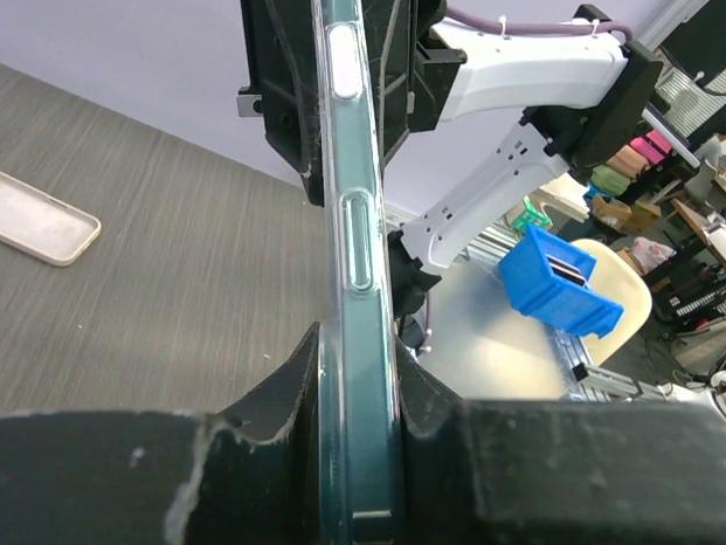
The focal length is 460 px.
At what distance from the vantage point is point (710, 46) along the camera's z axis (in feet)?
2.564

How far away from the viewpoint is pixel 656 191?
429.9 centimetres

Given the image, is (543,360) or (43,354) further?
(543,360)

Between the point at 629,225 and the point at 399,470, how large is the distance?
4793 mm

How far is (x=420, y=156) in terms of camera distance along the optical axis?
2.724 ft

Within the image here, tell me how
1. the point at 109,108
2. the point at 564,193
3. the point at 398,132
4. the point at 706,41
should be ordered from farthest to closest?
the point at 564,193 → the point at 706,41 → the point at 109,108 → the point at 398,132

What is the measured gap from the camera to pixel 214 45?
655 millimetres

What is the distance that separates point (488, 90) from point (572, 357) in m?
0.712

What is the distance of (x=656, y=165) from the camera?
13.683 ft

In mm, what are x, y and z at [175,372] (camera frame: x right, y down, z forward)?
(-190, 102, 465)

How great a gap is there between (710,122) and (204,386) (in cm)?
523.3

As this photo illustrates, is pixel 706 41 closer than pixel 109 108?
No

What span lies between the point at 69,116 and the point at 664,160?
481.4cm

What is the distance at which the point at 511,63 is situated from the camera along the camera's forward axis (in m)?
0.334

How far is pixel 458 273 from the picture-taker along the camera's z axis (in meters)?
0.883

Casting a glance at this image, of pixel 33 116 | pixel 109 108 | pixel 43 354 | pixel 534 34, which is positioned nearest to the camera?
pixel 534 34

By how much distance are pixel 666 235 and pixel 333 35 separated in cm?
523.4

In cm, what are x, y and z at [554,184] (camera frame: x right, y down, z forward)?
(57.0, -26.2, 135.8)

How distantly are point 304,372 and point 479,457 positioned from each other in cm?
6.9

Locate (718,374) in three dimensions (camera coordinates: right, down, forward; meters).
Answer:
(0.725, 0.209, 0.920)

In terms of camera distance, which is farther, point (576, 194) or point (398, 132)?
point (576, 194)

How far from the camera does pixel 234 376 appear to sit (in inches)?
19.58

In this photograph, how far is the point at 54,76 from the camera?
25.47 inches
